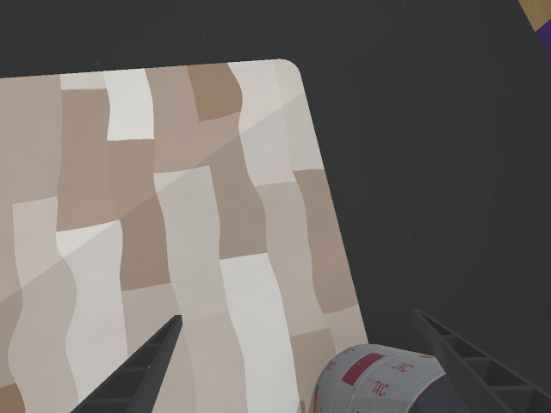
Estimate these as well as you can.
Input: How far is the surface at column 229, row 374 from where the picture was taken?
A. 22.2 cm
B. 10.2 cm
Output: A.
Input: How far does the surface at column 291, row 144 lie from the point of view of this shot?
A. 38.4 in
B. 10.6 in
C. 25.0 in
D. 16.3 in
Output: B.
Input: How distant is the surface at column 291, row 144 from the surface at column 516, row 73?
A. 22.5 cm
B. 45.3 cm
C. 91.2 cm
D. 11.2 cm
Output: A.
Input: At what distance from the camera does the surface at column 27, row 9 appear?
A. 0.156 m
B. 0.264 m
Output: B.
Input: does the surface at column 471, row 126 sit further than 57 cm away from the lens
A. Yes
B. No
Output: B.
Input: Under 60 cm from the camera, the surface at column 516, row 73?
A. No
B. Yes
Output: B.
